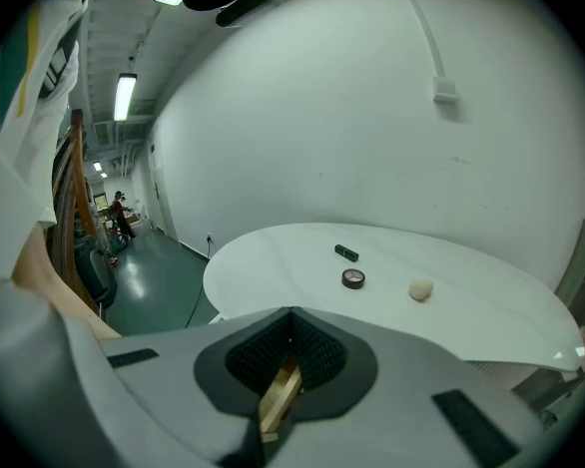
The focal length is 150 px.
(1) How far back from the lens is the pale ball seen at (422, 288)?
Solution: roughly 23.3 cm
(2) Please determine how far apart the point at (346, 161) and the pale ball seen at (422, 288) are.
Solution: roughly 54.4 cm
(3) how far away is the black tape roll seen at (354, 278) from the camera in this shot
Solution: roughly 30.5 cm
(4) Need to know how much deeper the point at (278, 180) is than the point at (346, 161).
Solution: roughly 21.2 cm
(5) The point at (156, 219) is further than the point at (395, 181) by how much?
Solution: roughly 241.7 cm
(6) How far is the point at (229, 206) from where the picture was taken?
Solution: roughly 110.9 cm
